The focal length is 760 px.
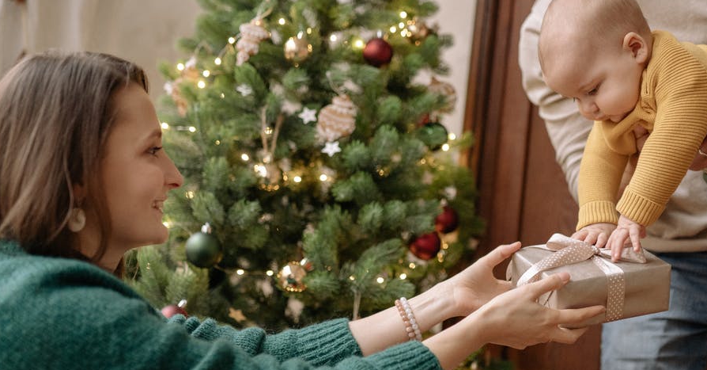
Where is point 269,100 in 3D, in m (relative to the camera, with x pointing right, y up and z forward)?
(-0.22, 0.22, 1.99)

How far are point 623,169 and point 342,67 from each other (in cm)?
99

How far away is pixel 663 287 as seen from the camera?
1.19 meters

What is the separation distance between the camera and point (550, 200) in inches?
94.0

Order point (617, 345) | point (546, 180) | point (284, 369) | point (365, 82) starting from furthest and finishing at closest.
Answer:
point (546, 180) → point (365, 82) → point (617, 345) → point (284, 369)

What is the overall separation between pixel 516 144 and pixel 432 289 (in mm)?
1166

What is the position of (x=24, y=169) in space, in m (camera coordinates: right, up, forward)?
(-0.44, 0.02, 1.04)

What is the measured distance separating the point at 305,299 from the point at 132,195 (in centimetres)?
93

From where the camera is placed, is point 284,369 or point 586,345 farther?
point 586,345

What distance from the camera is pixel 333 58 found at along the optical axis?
2.03 metres

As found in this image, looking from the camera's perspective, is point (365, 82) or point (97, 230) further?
point (365, 82)

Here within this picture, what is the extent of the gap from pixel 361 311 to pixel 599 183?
82 cm

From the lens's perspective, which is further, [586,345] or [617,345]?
[586,345]

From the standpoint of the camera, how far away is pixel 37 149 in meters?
1.05

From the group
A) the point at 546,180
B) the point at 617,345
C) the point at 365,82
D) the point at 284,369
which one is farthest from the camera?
the point at 546,180

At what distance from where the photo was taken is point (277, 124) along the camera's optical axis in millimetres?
2021

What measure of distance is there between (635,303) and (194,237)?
3.64ft

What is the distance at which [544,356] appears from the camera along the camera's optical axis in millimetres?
2363

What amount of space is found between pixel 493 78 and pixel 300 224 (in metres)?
0.92

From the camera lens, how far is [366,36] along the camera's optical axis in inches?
96.9

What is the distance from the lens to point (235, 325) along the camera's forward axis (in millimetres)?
2026

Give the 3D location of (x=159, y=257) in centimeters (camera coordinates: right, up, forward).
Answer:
(-51, -19, 203)

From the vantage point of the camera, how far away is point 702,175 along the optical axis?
155 centimetres
